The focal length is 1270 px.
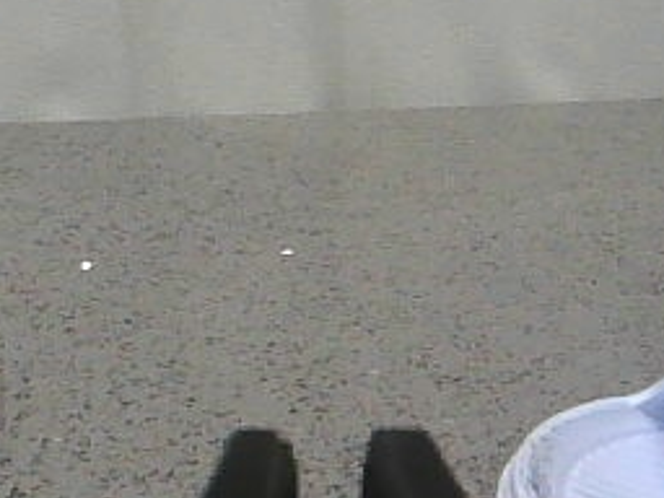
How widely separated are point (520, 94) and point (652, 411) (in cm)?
36.5

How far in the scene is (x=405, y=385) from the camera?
0.371 meters

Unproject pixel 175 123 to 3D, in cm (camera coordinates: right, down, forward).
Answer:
(-7.7, -6.2, 62.6)

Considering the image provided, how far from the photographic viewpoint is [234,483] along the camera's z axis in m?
0.101

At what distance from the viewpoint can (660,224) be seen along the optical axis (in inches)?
19.07

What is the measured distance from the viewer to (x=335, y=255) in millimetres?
463

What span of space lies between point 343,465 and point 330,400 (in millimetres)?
34

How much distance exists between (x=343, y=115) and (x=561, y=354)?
0.889 feet

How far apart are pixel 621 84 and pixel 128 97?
25.0cm

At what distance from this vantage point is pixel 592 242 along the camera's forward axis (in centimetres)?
47.0

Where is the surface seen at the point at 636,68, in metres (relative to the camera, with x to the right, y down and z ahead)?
(0.155, -0.092, 0.647)

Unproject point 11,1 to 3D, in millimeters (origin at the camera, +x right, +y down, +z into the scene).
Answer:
(-155, -120, 613)

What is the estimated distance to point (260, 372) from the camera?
1.249 feet

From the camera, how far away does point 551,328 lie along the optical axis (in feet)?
1.328

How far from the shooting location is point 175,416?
358mm

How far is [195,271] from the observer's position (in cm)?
45.5

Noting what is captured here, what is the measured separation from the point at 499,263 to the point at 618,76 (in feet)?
0.761

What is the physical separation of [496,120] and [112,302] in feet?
0.828
